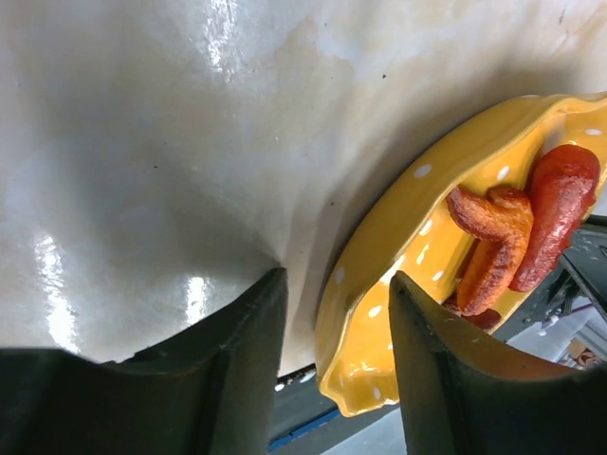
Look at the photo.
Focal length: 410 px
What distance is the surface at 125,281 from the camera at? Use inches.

about 4.6 in

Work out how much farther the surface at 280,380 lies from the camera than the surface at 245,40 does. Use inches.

about 4.5 in

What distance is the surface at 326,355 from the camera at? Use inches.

about 6.4 in

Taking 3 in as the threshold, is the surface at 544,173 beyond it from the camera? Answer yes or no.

yes

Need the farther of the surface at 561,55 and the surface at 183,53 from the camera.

the surface at 561,55

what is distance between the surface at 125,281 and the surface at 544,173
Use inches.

about 6.7 in

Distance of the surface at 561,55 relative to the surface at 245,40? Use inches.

about 5.6 in

